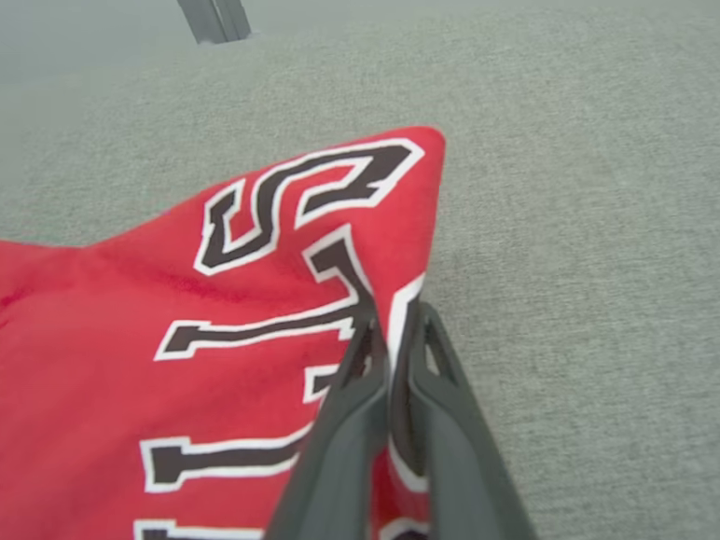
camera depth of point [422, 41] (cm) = 27.8
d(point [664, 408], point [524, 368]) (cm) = 4.2
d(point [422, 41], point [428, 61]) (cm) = 2.7
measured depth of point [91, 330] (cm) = 16.3
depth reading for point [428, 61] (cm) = 25.9
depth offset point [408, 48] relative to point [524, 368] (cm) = 12.9
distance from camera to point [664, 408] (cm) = 13.2
